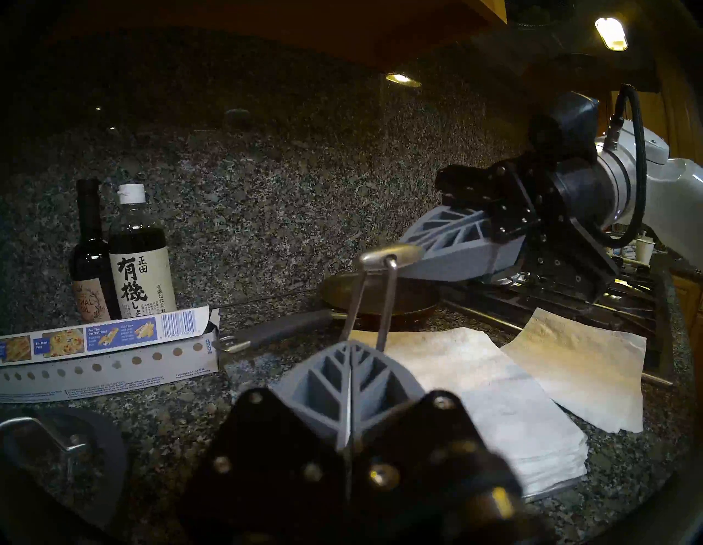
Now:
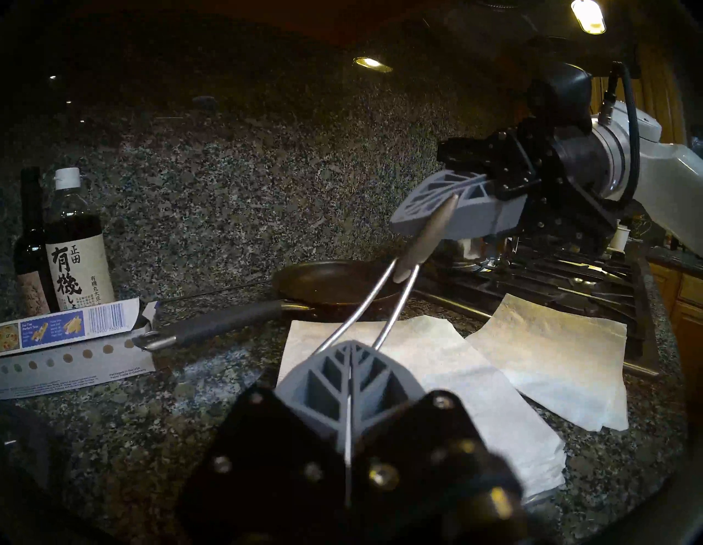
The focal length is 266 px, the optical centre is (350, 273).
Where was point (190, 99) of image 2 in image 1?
[242, 121]
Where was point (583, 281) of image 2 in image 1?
[609, 296]
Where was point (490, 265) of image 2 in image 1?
[521, 279]
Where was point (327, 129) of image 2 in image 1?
[365, 149]
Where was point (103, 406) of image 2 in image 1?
[171, 404]
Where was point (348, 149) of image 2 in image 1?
[383, 167]
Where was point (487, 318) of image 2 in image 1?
[518, 330]
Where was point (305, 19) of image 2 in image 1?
[347, 45]
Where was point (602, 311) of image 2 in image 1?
[625, 325]
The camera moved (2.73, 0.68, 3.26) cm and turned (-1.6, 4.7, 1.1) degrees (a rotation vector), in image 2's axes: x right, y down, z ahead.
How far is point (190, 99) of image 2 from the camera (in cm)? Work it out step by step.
In image 1: (242, 121)
Lens distortion: too large to triangulate
Depth by eye: about 34.4 cm
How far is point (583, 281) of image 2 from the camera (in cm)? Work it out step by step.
In image 1: (609, 296)
Lens distortion: too large to triangulate
Depth by eye: about 49.5 cm
